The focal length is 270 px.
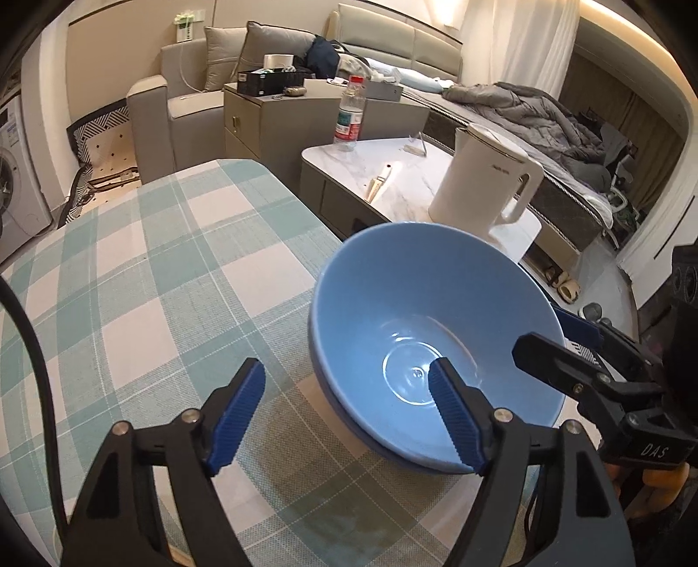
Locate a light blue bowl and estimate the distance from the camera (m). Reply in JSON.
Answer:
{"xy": [419, 314], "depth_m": 0.206}

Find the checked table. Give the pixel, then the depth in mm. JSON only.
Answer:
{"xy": [175, 271], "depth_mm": 241}

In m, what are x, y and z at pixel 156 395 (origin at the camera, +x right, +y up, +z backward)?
(-0.154, -0.086, -0.164)

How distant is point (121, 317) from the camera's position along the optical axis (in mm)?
194

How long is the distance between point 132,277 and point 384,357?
0.889 ft

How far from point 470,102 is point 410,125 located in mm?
1237

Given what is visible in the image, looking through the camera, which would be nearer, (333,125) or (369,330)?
(369,330)

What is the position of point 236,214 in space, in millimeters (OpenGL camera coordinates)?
(-140, 95, -310)

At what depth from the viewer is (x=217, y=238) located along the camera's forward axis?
0.28 meters

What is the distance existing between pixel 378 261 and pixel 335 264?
4.1 cm

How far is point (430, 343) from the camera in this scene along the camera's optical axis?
7.83 inches

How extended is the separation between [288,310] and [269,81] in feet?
2.27

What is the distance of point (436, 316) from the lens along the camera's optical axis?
0.678 ft

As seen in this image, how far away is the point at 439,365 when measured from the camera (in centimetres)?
10.3

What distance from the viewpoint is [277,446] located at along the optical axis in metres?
0.17

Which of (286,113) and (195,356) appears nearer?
(195,356)

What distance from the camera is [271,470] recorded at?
154 millimetres

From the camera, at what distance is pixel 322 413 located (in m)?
0.19

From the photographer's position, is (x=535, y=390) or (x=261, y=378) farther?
(x=535, y=390)
